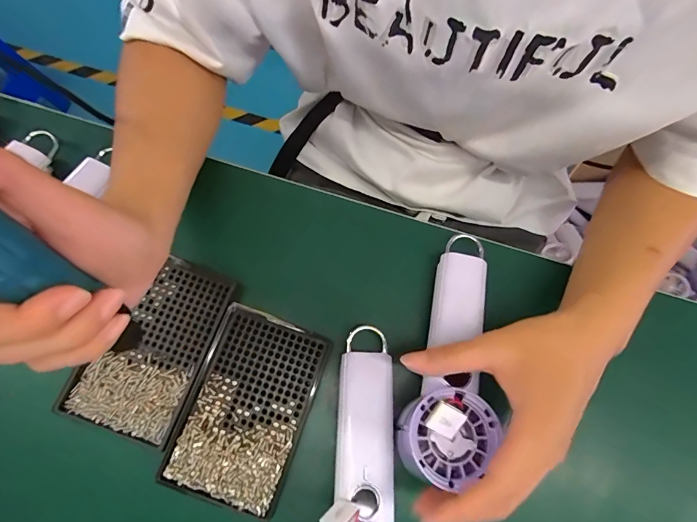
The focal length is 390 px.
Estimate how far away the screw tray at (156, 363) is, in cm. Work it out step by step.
Edge pixels: (185, 262), (107, 429)
Actual size ≈ 14.7 cm
Size in pixels = √((185 - 107)² + (429 - 262)²) = 184 px
Depth = focal length × actual size / size in pixels = 390 × 14.7 / 184 = 31.2 cm
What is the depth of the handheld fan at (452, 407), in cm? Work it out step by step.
Edge pixels: (477, 238), (416, 477)
Actual size ≈ 19.2 cm
Size in pixels = √((477 - 416)² + (477 - 238)²) = 247 px
Depth = focal length × actual size / size in pixels = 390 × 19.2 / 247 = 30.3 cm
